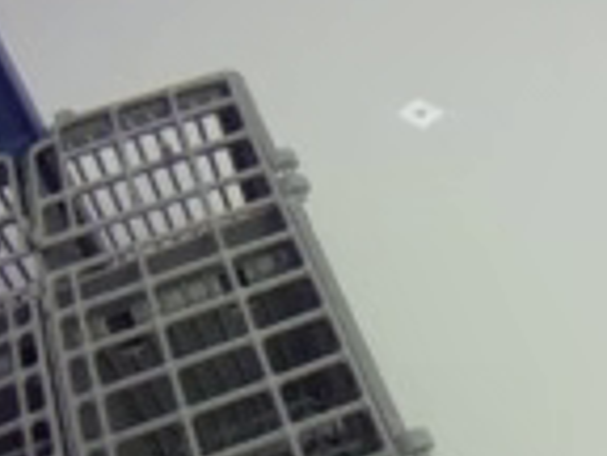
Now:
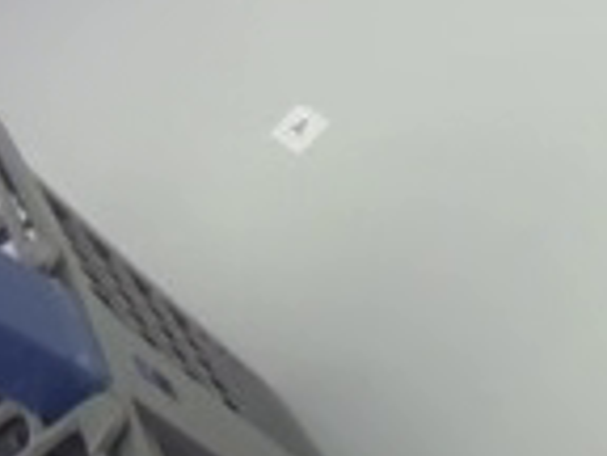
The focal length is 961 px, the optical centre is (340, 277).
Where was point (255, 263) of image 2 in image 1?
[397, 194]
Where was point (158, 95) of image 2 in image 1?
[288, 81]
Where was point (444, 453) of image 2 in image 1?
[556, 306]
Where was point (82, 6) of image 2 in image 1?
[193, 10]
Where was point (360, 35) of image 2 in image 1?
[455, 66]
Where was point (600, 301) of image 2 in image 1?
out of view
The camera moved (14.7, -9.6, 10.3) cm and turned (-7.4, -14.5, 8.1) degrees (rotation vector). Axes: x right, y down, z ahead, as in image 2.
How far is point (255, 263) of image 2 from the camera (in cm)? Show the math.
In image 1: (397, 194)
Lens distortion: small
Corrected for the turn = (397, 194) rotated by (7.4, 14.5, -8.1) degrees = (631, 34)
Disparity in x = 631 - 255 = 376 px
Pixels from centre = 631 - 340 = 291 px
Depth = (focal length * move right - pixels from centre * move ahead) / disparity = (961 * 14.7 - 291 * 10.3) / 376 = (14126.7 - 2997.3) / 376 = 11129.4 / 376 = 29.6 cm
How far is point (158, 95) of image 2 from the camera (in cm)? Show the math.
In image 1: (288, 81)
Lens distortion: small
Corrected for the turn = (288, 81) rotated by (7.4, 14.5, -8.1) degrees = (498, -65)
Disparity in x = 498 - 158 = 340 px
Pixels from centre = 498 - 340 = 158 px
Depth = (focal length * move right - pixels from centre * move ahead) / disparity = (961 * 14.7 - 158 * 10.3) / 340 = (14126.7 - 1627.4) / 340 = 12499.3 / 340 = 36.8 cm
